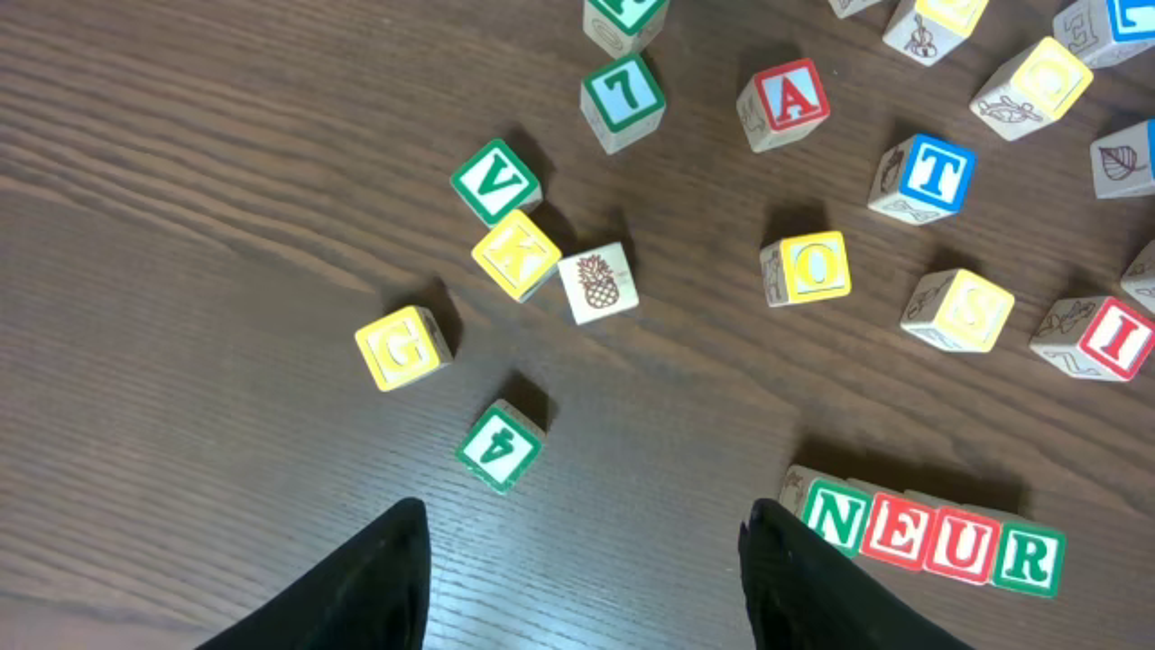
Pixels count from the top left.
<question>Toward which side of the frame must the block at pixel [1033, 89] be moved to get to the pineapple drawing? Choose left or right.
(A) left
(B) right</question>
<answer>A</answer>
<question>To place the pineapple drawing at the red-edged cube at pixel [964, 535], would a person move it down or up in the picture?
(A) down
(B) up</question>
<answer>A</answer>
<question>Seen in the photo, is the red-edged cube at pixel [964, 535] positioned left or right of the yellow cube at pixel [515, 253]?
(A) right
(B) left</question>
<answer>A</answer>
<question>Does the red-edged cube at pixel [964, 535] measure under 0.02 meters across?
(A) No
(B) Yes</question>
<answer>A</answer>
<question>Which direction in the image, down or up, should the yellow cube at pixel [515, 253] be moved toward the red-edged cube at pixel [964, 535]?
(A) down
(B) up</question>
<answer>A</answer>
